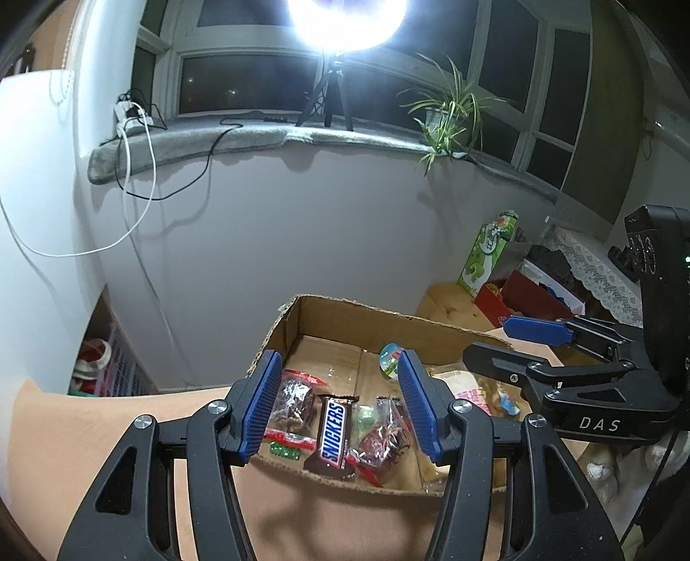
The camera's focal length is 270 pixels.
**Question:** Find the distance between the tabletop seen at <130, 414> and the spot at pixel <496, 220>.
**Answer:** 100.7 cm.

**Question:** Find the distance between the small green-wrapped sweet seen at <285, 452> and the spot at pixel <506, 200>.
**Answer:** 94.6 cm.

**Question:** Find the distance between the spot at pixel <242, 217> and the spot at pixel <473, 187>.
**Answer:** 63.7 cm.

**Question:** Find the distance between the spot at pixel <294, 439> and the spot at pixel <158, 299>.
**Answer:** 57.5 cm.

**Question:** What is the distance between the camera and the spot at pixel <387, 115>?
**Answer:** 117.0 cm.

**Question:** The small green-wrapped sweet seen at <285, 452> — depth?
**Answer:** 18.7 cm.

